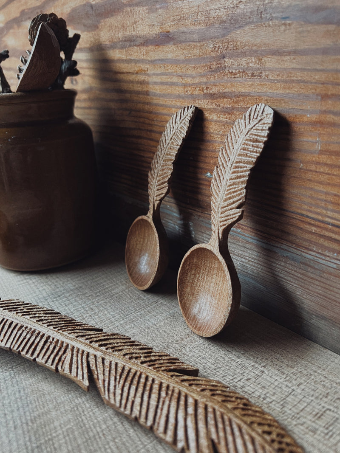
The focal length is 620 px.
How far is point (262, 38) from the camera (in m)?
0.33
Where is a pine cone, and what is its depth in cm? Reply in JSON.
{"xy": [53, 26], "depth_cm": 40.5}
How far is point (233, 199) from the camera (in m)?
0.34
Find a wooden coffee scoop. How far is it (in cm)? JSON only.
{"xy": [215, 257], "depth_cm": 35.1}
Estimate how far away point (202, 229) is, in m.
0.40
